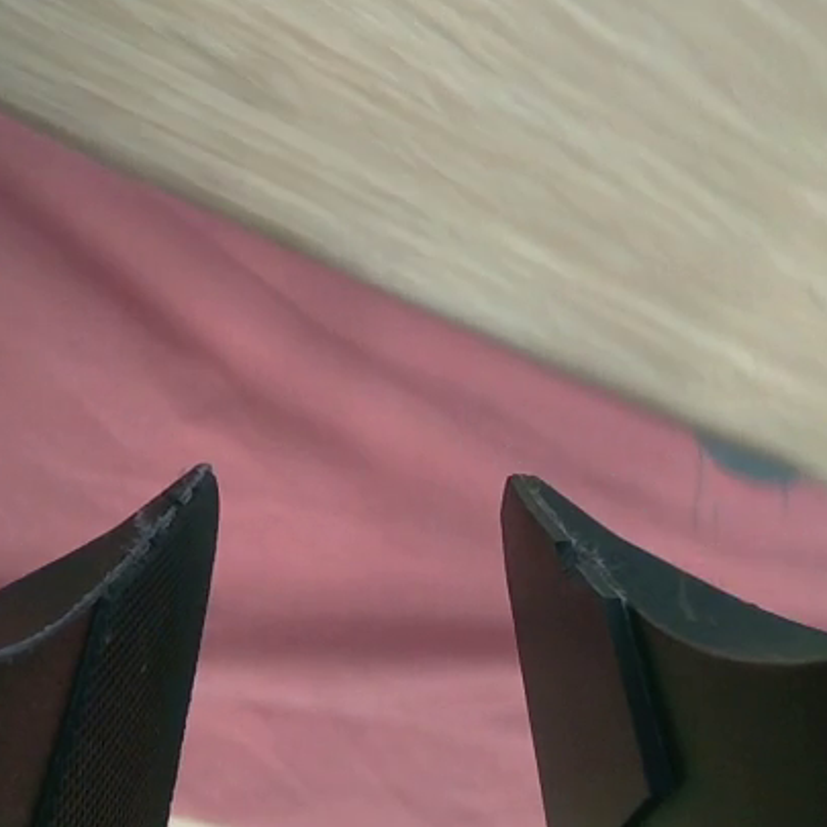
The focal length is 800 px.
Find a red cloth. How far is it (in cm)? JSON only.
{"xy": [3, 339], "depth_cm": 22.7}
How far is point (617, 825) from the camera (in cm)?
8.2
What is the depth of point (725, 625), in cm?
7.3
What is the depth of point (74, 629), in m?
0.07
